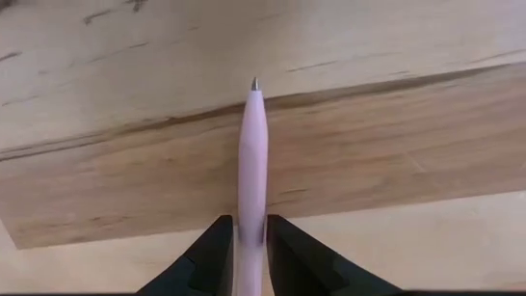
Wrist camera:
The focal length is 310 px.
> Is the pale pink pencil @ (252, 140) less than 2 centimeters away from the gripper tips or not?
no
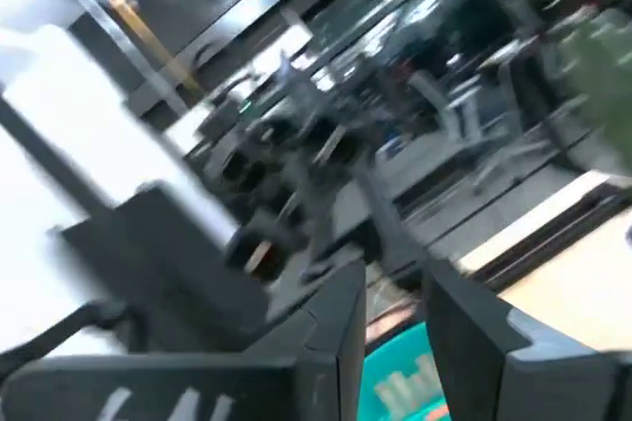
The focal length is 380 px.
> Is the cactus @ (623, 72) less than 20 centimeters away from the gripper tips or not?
no
